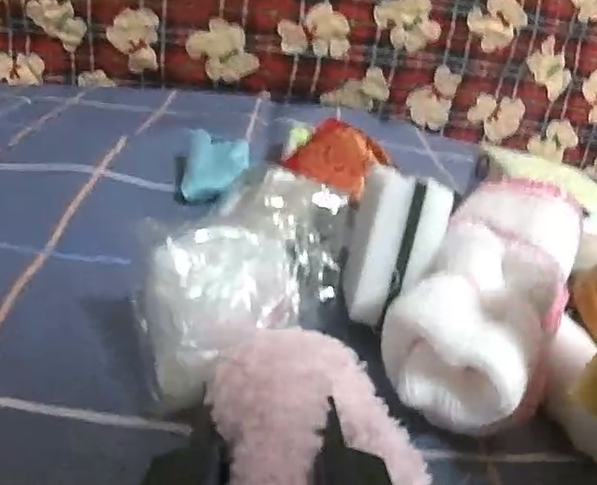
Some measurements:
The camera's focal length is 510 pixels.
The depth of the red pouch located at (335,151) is 30.1 cm.
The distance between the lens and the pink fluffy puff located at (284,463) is 8.9 cm.
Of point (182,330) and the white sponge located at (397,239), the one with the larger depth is the white sponge located at (397,239).
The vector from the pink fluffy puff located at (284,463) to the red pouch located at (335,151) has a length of 23.4 cm.
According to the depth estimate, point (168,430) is 13.9 cm from the camera.
